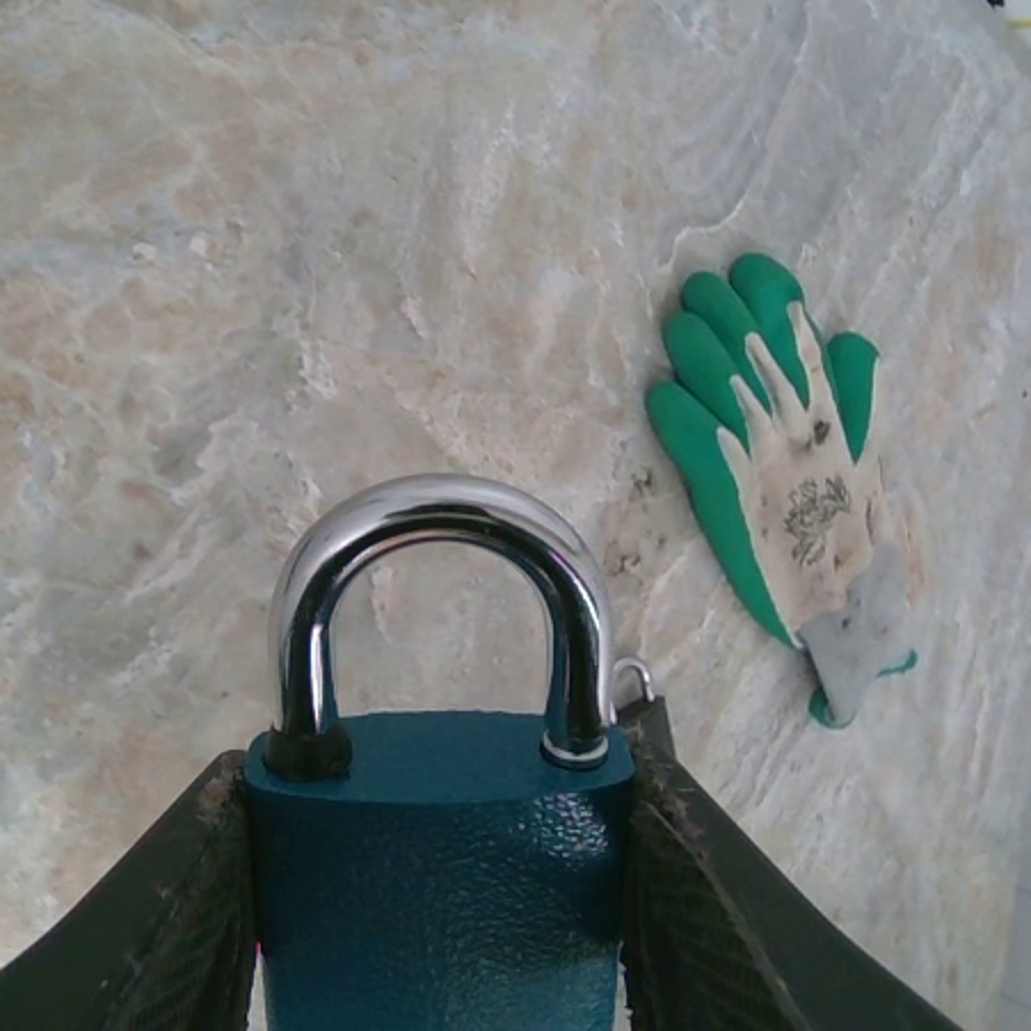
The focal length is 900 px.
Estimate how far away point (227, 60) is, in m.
0.260
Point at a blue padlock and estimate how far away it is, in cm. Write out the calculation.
Position in the image: (437, 849)
Opposite edges: (250, 753), (627, 753)
Size in pixels = 627 - 250 = 377 px
Physical size ≈ 3.8 cm
Distance from the camera = focal length × physical size / size in pixels = 900 × 3.8 / 377 = 9.1 cm
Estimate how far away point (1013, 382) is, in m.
0.521
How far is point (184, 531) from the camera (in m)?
0.257
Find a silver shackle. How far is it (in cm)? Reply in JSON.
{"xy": [396, 515], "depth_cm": 8.0}
